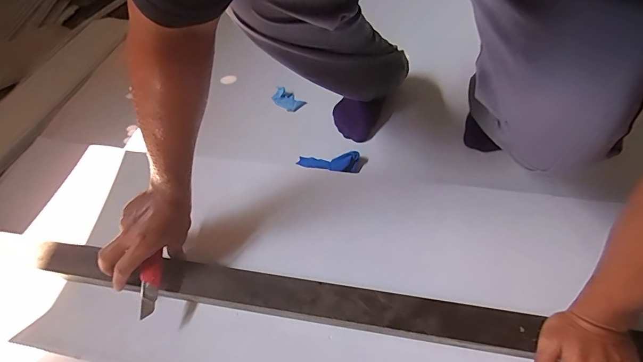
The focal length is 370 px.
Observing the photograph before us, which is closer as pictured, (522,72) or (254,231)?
(522,72)

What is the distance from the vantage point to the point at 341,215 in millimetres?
702

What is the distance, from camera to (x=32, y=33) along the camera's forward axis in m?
1.118

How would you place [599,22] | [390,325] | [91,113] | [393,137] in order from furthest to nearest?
[91,113]
[393,137]
[390,325]
[599,22]

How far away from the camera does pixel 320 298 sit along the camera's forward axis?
0.528 metres

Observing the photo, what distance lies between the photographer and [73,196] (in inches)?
28.27

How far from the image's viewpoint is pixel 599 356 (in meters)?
0.440

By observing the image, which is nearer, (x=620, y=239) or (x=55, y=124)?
(x=620, y=239)

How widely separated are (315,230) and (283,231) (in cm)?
5.9

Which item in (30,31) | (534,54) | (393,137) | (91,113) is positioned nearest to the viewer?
(534,54)

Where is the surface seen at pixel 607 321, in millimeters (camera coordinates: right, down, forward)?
(336, 165, 441)

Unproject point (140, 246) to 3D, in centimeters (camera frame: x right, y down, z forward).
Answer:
(-24.6, 8.9, 51.0)

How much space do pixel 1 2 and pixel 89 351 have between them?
1.102 meters

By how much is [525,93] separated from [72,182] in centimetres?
77.1

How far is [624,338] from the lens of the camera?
0.450 meters

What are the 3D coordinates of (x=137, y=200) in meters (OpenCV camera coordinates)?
(-0.260, 0.027, 0.531)

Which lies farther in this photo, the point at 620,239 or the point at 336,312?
the point at 336,312

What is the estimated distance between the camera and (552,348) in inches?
17.95

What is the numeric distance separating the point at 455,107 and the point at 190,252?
625 mm

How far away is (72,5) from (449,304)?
138.0cm

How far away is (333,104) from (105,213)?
513 mm

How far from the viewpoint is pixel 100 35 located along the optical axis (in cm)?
106.7

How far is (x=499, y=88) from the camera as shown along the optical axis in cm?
43.9
